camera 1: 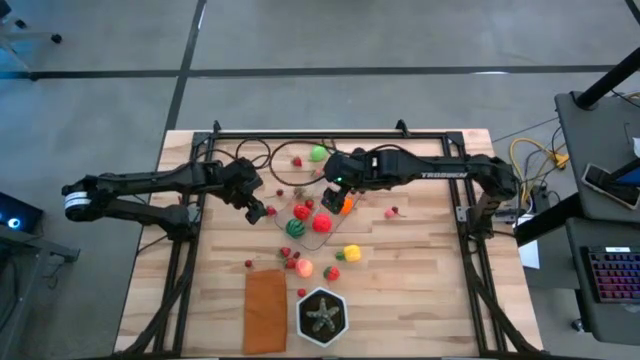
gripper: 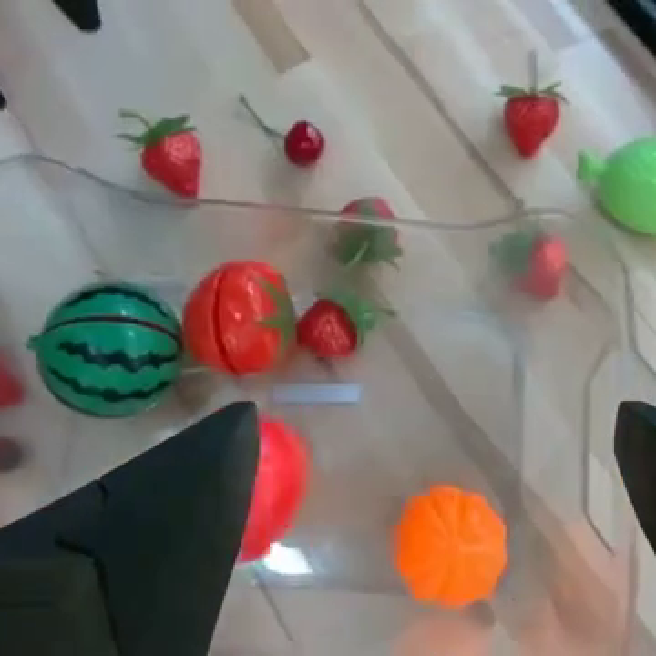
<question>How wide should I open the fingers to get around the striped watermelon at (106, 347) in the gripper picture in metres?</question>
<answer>0.06</answer>
